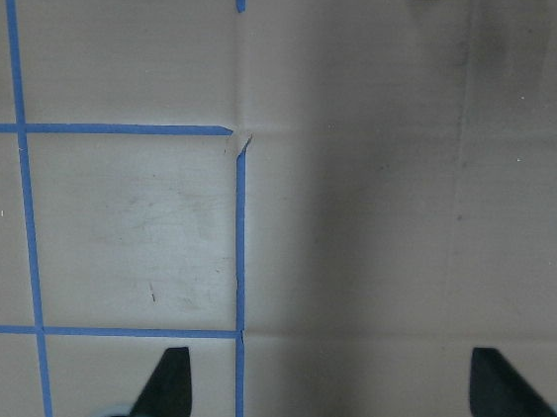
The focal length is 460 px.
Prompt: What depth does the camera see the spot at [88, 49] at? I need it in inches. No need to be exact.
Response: approx. 19 in

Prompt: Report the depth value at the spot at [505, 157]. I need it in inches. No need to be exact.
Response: approx. 20 in

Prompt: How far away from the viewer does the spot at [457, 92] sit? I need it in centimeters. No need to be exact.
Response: approx. 49 cm

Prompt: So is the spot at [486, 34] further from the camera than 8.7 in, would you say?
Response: yep

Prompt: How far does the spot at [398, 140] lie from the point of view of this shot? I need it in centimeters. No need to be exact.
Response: approx. 50 cm

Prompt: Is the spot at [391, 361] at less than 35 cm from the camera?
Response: nope

